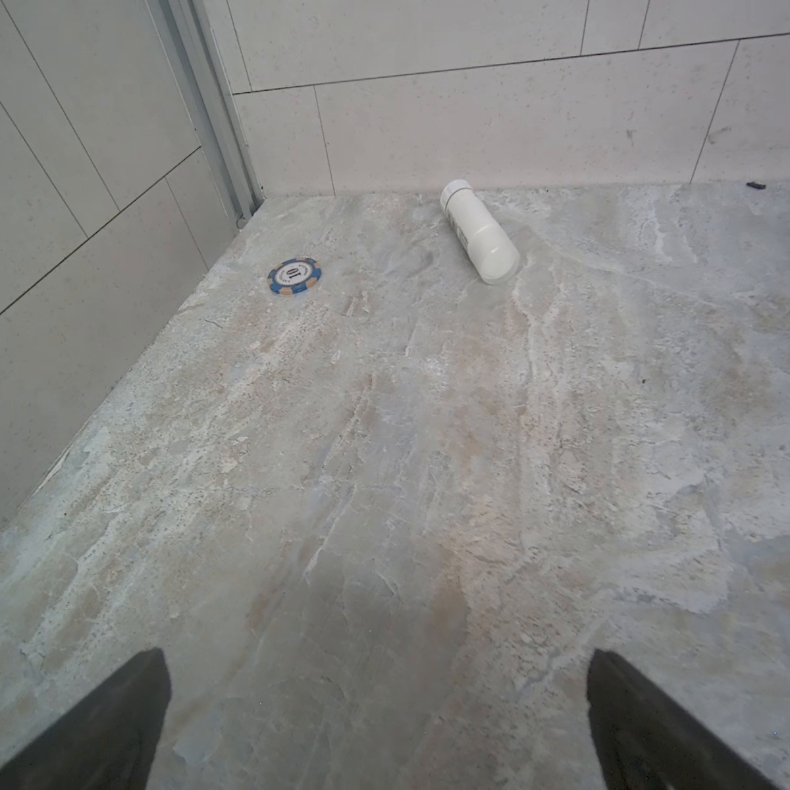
Do you know how far the fingertips are from the white bottle? [mm] Tell me briefly.
Answer:
I estimate 252 mm.
